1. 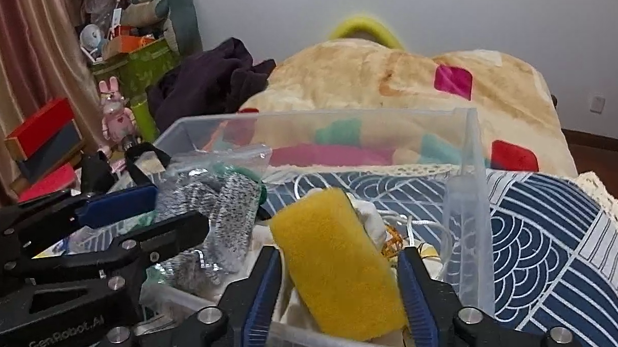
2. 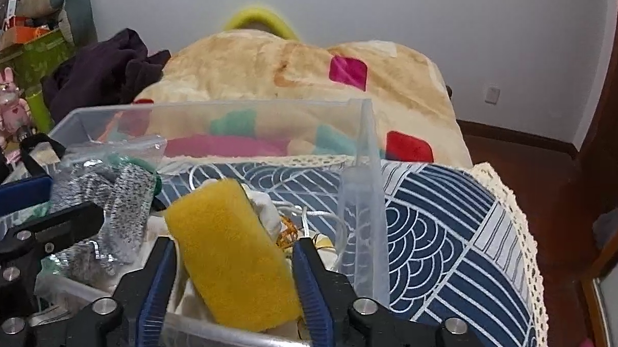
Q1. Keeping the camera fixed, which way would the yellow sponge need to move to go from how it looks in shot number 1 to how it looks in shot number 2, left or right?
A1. Left.

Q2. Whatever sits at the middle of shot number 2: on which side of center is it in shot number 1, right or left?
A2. Right.

